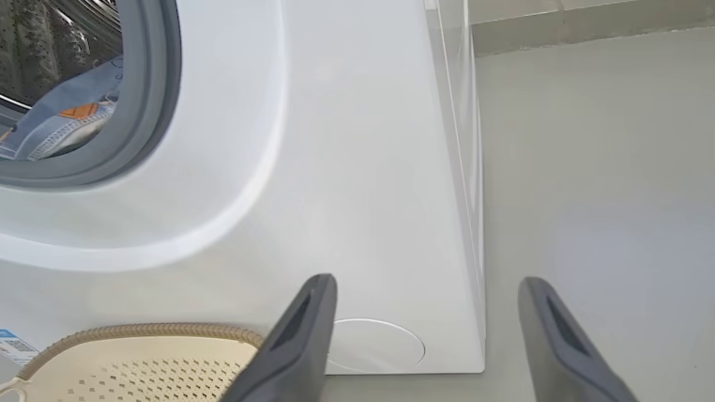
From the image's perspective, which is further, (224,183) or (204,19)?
(224,183)

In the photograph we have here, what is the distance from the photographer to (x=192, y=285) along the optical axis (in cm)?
38.2

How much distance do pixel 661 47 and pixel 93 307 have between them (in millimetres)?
867

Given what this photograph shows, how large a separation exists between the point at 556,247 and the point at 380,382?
24.2 centimetres

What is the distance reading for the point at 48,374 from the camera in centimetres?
44.9

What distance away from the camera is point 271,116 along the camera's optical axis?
0.264 metres

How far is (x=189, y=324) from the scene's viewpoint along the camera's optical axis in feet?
1.386

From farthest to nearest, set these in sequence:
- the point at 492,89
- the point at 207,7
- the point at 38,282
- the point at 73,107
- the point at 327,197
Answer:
1. the point at 492,89
2. the point at 38,282
3. the point at 73,107
4. the point at 327,197
5. the point at 207,7

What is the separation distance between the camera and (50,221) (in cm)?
38.2

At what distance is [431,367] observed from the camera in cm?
41.4

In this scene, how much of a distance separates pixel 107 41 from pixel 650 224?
2.270ft

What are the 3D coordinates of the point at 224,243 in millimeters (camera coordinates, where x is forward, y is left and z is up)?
(338, 93, -31)

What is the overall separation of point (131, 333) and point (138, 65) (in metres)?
0.274

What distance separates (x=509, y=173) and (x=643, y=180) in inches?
6.48

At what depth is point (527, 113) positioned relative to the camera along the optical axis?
688 millimetres

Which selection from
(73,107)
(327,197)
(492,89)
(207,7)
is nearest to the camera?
(207,7)

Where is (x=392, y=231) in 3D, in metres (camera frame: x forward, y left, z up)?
(0.298, -0.023, -0.020)

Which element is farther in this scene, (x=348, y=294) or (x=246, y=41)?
(x=348, y=294)

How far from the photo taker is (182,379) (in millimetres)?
472

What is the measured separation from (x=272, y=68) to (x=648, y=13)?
2.514 feet

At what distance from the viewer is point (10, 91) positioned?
0.418 m

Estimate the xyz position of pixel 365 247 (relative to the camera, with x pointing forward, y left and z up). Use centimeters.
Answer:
(31.5, -0.6, -3.2)

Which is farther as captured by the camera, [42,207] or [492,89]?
[492,89]
